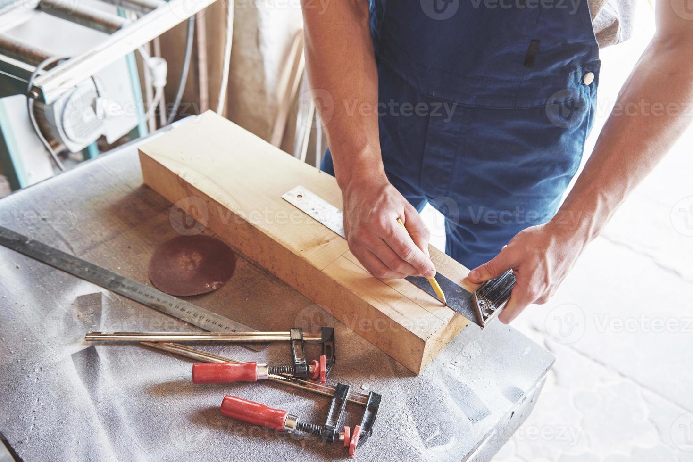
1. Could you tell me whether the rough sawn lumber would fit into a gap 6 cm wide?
No.
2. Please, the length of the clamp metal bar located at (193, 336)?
29.6 cm.
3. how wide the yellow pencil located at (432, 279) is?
0.8 cm.
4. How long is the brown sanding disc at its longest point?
12.1 cm.
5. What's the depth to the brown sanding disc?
100.2 cm.
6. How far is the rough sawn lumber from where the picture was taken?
97.4 cm.
